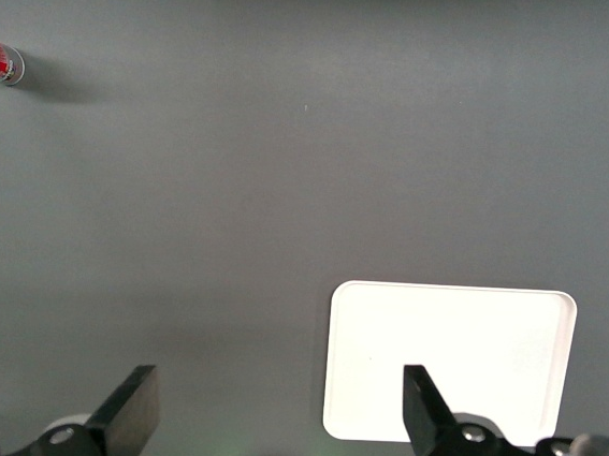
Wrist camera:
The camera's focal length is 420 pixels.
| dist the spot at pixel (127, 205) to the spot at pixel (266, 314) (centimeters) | 25.8 |
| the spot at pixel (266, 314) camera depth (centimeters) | 62.2 |
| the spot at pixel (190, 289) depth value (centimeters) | 61.2 |
